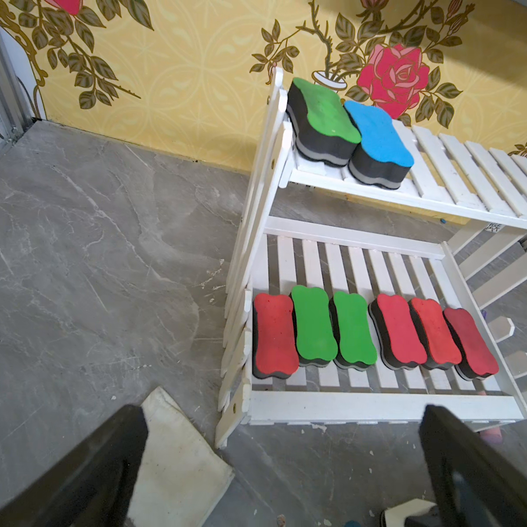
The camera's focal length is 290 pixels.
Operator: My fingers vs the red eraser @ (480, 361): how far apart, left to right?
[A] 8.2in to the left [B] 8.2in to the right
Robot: B
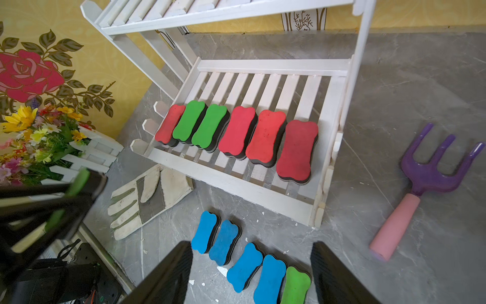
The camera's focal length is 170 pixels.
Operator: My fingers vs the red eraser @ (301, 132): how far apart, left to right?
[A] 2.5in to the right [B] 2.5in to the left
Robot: A
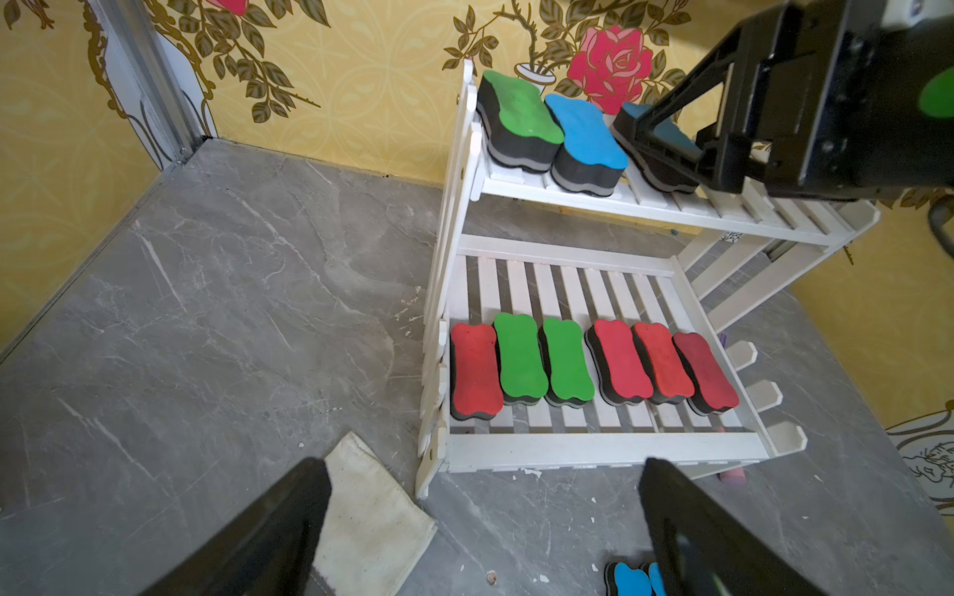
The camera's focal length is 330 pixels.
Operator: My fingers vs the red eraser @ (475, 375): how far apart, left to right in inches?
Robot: 0.1in to the left.
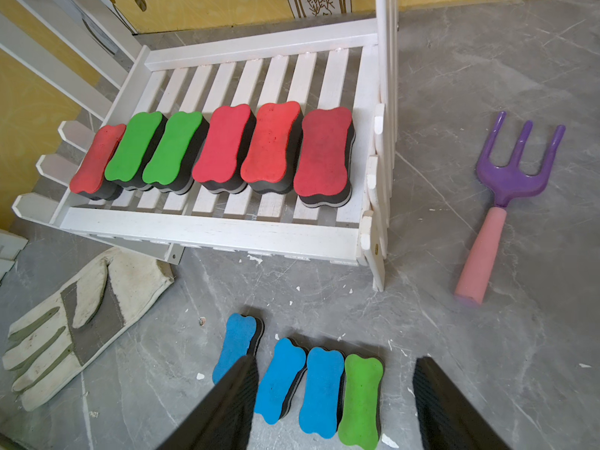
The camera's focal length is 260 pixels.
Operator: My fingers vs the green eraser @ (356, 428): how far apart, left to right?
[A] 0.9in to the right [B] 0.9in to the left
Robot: A
